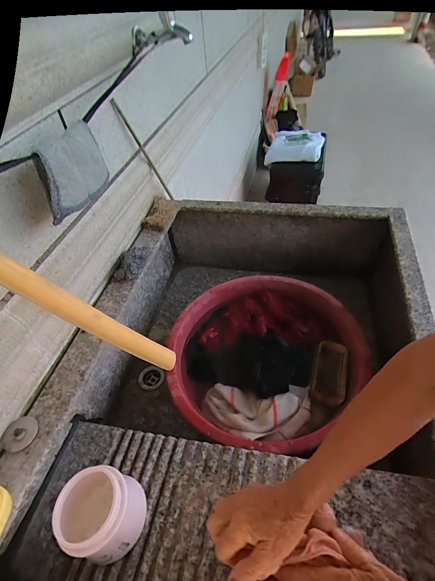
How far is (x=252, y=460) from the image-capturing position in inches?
18.10

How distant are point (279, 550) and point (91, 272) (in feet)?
1.624

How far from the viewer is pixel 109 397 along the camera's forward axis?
669 millimetres

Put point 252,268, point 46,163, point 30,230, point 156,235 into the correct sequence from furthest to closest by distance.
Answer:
point 252,268 → point 156,235 → point 30,230 → point 46,163

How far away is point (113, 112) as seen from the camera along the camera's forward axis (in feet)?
1.976

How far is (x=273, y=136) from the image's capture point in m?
2.163

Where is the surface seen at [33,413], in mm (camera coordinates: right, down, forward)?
(-272, 181, 473)

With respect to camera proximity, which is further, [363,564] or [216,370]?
[216,370]

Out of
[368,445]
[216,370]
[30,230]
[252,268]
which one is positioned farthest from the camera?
[252,268]

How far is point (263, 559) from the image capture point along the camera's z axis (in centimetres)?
31.9

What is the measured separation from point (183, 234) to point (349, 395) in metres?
0.565

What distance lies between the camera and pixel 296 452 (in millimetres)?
486

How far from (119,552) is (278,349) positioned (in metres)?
0.402

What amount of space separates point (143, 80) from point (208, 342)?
22.72 inches

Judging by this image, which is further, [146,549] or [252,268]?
[252,268]

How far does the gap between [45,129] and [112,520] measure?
529 mm

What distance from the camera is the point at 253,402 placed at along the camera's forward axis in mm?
587

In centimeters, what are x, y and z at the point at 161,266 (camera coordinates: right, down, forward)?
(-15.1, -6.5, 86.7)

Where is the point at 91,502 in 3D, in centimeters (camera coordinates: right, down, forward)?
(-17.8, 29.9, 45.3)

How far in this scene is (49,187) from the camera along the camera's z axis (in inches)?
15.81

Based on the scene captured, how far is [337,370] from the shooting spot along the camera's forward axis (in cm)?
61.0

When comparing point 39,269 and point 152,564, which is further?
point 39,269

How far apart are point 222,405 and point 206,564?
9.31 inches
